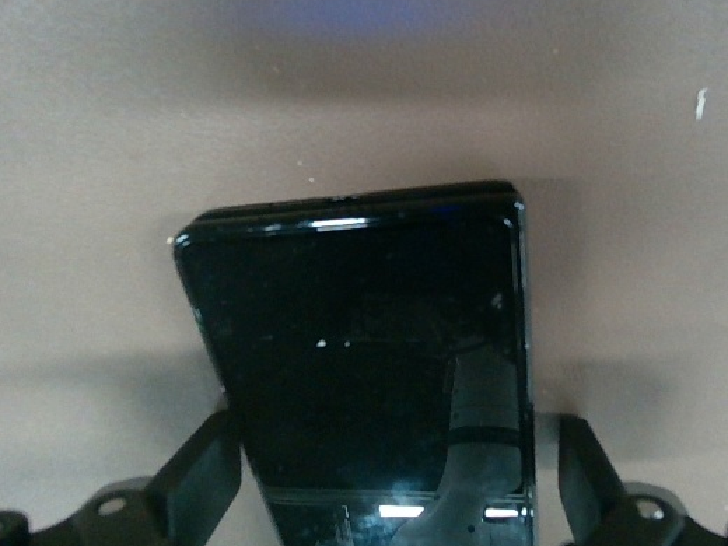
What is the Euclidean distance from the gripper fingertips to the phone near column 363, row 322?
=> 63 millimeters
